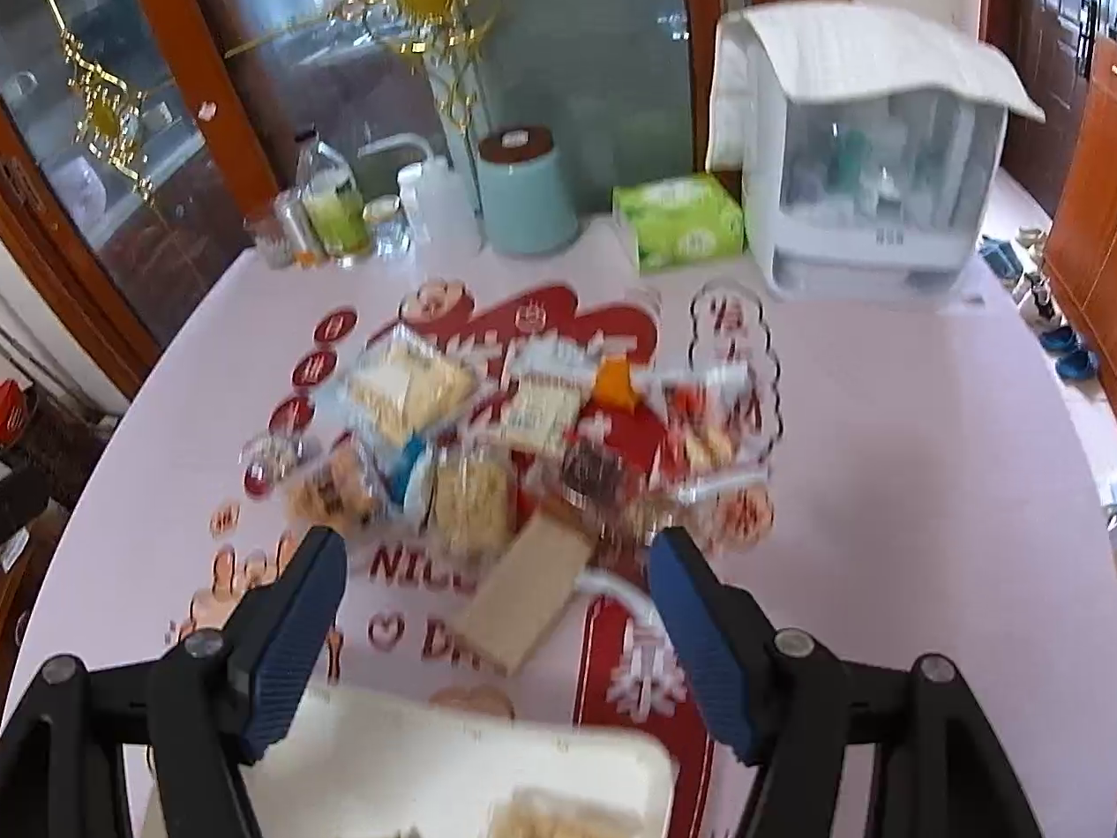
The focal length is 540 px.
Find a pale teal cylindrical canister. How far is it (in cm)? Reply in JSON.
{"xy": [527, 200], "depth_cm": 57.2}
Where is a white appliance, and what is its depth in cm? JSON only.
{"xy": [865, 121], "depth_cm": 34.5}
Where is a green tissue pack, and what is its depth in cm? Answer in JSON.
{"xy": [678, 220], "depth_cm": 52.8}
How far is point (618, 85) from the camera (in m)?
0.560
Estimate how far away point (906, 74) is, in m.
0.278
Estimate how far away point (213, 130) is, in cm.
64.3
